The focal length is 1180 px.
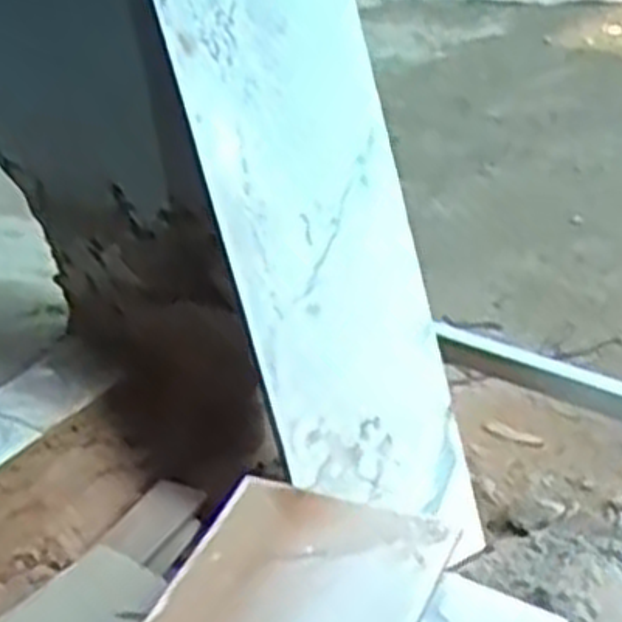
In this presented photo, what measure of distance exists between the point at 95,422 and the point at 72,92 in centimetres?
30.3

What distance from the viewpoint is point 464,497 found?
0.940 meters

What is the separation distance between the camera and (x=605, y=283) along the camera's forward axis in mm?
1346

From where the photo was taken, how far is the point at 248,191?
0.815m

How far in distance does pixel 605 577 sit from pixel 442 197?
33.99 inches

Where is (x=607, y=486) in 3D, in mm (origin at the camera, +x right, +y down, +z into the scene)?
(263, 155, 1029)

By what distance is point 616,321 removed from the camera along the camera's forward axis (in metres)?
1.279

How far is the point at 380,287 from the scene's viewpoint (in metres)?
0.889

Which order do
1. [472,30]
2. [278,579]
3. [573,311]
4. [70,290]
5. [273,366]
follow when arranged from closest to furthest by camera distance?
[278,579] → [273,366] → [70,290] → [573,311] → [472,30]

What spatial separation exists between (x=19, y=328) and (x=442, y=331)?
1.702 feet

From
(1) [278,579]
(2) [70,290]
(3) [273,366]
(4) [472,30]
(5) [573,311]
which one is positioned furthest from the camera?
(4) [472,30]

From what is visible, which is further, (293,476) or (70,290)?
(70,290)

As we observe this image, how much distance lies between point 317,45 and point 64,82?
0.299 meters

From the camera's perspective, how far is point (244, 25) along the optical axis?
0.813 m

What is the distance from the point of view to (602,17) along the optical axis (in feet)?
7.159

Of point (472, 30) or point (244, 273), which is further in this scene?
point (472, 30)

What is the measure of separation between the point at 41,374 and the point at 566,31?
1.416m

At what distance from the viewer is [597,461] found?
1.058 meters

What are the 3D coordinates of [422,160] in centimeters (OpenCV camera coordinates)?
(15.9, -21.2, 168.5)

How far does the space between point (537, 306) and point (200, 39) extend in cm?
64.9

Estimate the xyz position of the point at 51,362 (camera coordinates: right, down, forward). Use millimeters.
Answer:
(-224, 45, 1041)

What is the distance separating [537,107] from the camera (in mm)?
1831
